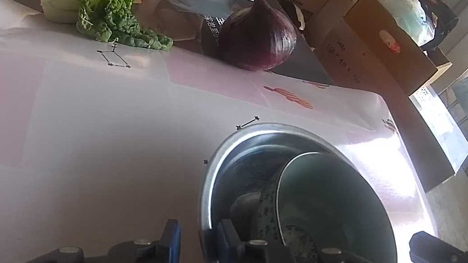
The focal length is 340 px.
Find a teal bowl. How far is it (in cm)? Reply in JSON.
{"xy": [315, 204], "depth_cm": 22.3}
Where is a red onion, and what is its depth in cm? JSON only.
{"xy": [258, 38], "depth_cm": 38.7}
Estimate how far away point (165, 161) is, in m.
0.24
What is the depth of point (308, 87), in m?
0.45
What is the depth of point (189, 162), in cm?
24.6
